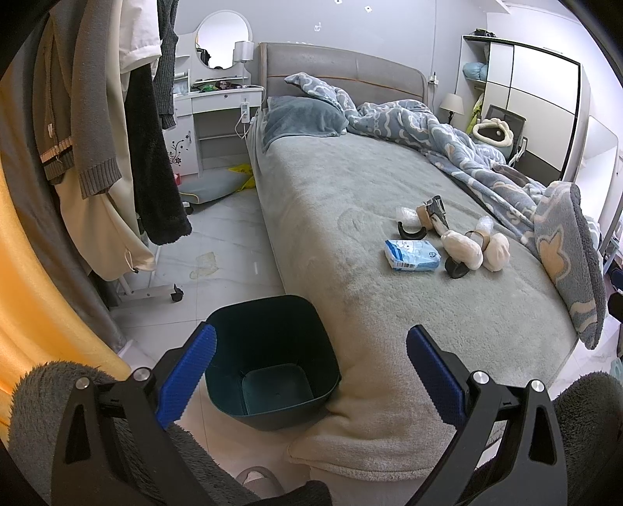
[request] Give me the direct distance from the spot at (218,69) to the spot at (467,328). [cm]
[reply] 202.6 centimeters
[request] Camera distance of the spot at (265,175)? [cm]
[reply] 96.9 centimeters
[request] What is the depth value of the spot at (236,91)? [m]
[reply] 1.250 meters
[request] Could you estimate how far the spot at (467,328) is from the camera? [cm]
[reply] 23.4 centimeters
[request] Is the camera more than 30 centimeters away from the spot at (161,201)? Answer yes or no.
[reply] yes
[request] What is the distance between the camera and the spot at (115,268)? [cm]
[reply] 45.8 centimeters
